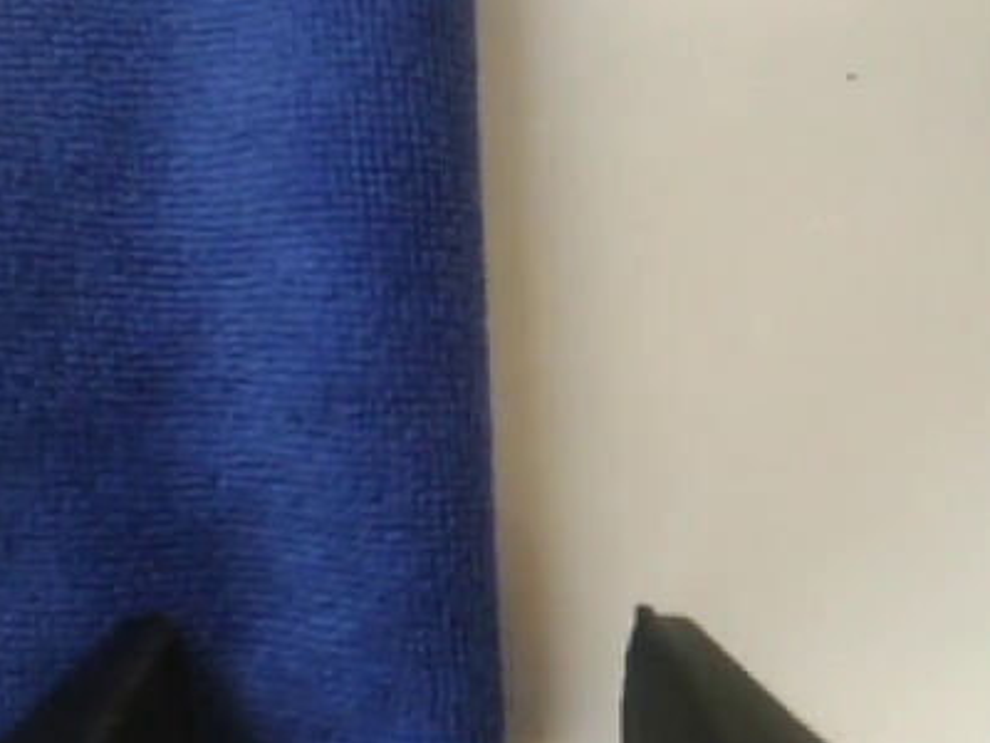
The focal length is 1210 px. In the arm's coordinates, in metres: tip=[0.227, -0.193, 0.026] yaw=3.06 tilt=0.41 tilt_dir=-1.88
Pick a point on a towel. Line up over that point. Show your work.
Towel: at (40, 273)
Spot straight below the gripper: (403, 703)
Gap right in the picture ≈ -0.036 m
Gap up in the picture ≈ 0.042 m
Picture right, in the arm's axes = (cos(yaw), sin(yaw)) = (cos(3.06), sin(3.06)) = (-0.997, 0.082)
Picture up, in the arm's axes = (-sin(yaw), cos(yaw)) = (-0.082, -0.997)
Move = gap right × picture right + gap up × picture up = -0.036 × (-0.997, 0.082) + 0.042 × (-0.082, -0.997) = (0.032, -0.045) m
Goal = tip + move = (0.227, -0.193) + (0.032, -0.045) = (0.259, -0.238) m
Length of the move = √(0.032² + (-0.045)²) = 0.055 m
Lined up to begin with (within 0.02 m)? 0.055 ≥ 0.02, so no
